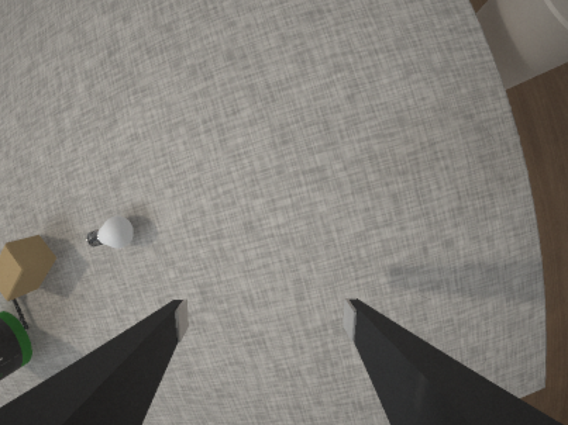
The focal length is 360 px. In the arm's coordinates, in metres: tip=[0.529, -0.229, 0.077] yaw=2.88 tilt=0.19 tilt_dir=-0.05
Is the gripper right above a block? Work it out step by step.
Block: at (21, 266)
Going straight down, the gripper lands at: (290, 262)
Error right in the picture ≈ -0.199 m
Error up in the picture ≈ -0.008 m
Picture right, in the arm's axes = (cos(yaw), sin(yaw)) = (cos(2.88), sin(2.88)) = (-0.966, 0.259)
Picture up, in the arm's axes = (-sin(yaw), cos(yaw)) = (-0.259, -0.966)
Move = error right * picture right + error up * picture up = -0.199 * (-0.966, 0.259) + (-0.008) * (-0.259, -0.966) = (0.194, -0.044) m
New position = tip + move = (0.529, -0.229) + (0.194, -0.044) = (0.723, -0.273) m
Distance to move = sqrt(0.194^2 + (-0.044)^2) = 0.199 m
Lined up (within 0.02 m)? 0.199 >= 0.02, so no
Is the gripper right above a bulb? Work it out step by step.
Bulb: at (112, 234)
Going straight down, the gripper lands at: (290, 262)
Error right in the picture ≈ -0.119 m
Error up in the picture ≈ 0.019 m
Picture right, in the arm's axes = (cos(yaw), sin(yaw)) = (cos(2.88), sin(2.88)) = (-0.966, 0.259)
Picture up, in the arm's axes = (-sin(yaw), cos(yaw)) = (-0.259, -0.966)
Move = error right * picture right + error up * picture up = -0.119 * (-0.966, 0.259) + 0.019 * (-0.259, -0.966) = (0.110, -0.049) m
New position = tip + move = (0.529, -0.229) + (0.110, -0.049) = (0.639, -0.278) m
Distance to move = sqrt(0.110^2 + (-0.049)^2) = 0.120 m
Lined up (within 0.02 m)? 0.120 >= 0.02, so no
